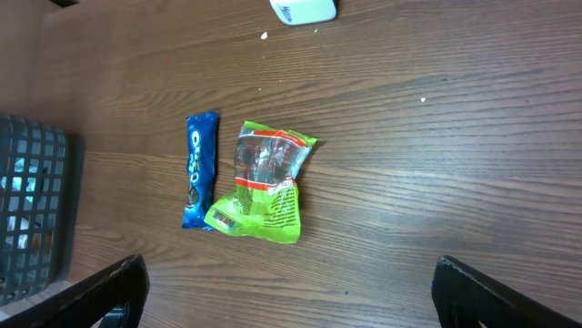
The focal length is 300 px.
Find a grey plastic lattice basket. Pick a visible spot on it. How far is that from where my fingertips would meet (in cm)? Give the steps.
Where the fingertips would meet: at (287, 271), depth: about 9.5 cm
Grey plastic lattice basket: at (41, 151), depth: about 58.5 cm
Forward = object depth - fingertip depth = 58.5 - 9.5 = 49.0 cm
Right of the fingertips: about -49.4 cm
Down from the fingertips: about -5.7 cm
Distance = sqrt(forward^2 + right^2 + down^2) = sqrt(49.0^2 + (-49.4)^2 + (-5.7)^2) = 69.8 cm
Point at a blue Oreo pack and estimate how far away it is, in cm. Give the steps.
Position in the image: (201, 123)
Edge pixels: (197, 226), (201, 114)
Span in pixels = sqrt((201 - 197)^2 + (226 - 114)^2) = 112 px
Actual span: about 18.5 cm
Distance from the camera = focal length * actual span / span in pixels = 300 * 18.5 / 112 = 49.6 cm
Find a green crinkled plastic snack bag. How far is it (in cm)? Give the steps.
Position in the image: (255, 212)
Edge pixels: (250, 235), (273, 129)
Span in pixels = sqrt((273 - 250)^2 + (235 - 129)^2) = 108 px
Actual span: about 14.8 cm
Distance from the camera = focal length * actual span / span in pixels = 300 * 14.8 / 108 = 41.1 cm
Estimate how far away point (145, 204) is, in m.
0.564
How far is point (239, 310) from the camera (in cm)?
44.7
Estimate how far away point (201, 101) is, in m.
0.527
